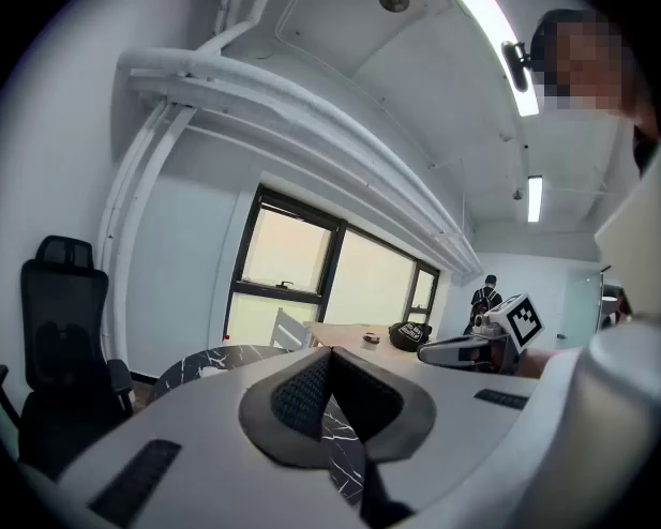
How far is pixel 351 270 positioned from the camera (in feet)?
6.344

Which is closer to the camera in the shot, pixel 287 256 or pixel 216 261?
pixel 216 261

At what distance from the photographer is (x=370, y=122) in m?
1.505

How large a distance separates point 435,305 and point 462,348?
3.756 meters

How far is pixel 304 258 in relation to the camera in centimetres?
164.4

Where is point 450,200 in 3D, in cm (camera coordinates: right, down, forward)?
(239.4, -129.6, 269.1)

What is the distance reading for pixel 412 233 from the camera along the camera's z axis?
6.694 feet

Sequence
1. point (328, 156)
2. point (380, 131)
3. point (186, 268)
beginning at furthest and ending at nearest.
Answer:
point (380, 131), point (328, 156), point (186, 268)

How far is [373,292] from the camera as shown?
2.171 meters

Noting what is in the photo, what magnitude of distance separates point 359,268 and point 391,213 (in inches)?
30.06

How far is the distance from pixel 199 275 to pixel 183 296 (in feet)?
0.577

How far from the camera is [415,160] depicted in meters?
1.980

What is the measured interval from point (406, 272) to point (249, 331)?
2445 millimetres

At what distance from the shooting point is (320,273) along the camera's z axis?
1.718 m

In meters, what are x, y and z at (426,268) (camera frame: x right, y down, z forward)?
(1.885, 0.065, 2.887)

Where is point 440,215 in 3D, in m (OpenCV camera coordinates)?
(1.129, -0.508, 1.439)

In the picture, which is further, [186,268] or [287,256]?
[287,256]

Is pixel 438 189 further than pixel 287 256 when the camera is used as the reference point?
Yes

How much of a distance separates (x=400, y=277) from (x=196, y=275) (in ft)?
8.442

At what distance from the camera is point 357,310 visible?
2.030 metres

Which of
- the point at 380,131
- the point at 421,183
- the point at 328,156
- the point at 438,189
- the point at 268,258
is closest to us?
the point at 328,156

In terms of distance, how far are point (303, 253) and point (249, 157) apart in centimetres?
97.8

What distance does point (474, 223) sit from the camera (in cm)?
351.5
